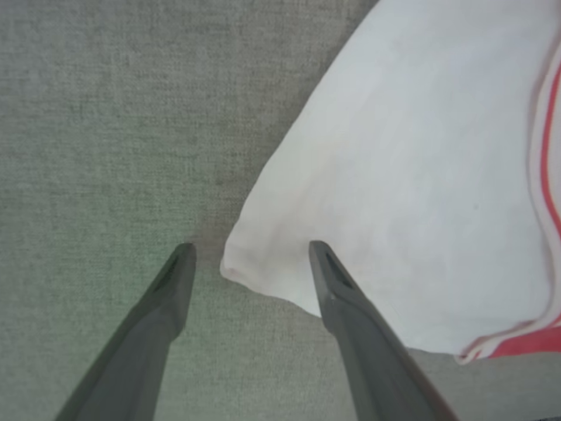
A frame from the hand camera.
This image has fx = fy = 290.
Operator: Next: depth of the spot at (34,374) minus depth of the spot at (264,19).
[A] 2.0 inches [B] 1.0 inches [C] 0.5 inches
Robot: [B]
Operator: What is the range offset of the spot at (560,334) behind the spot at (52,397)?
[A] 0.4 inches [B] 0.8 inches
Robot: [B]
Operator: The spot at (203,309) — depth?
[A] 7.7 inches [B] 4.5 inches [C] 13.0 inches
Robot: [B]
Operator: What is the distance between the camera and the spot at (239,108)?
[A] 7.0 inches [B] 3.8 inches
Robot: [B]
Operator: Could you estimate how far the spot at (489,158) is from the camera?
[A] 8.9 inches [B] 4.3 inches [C] 6.2 inches
Robot: [B]
Operator: If you measured straight from the spot at (489,158) to the spot at (52,397) with a ruler, what would you get?
[A] 29.1 inches [B] 54.8 inches [C] 15.4 inches [D] 8.2 inches
Robot: [D]
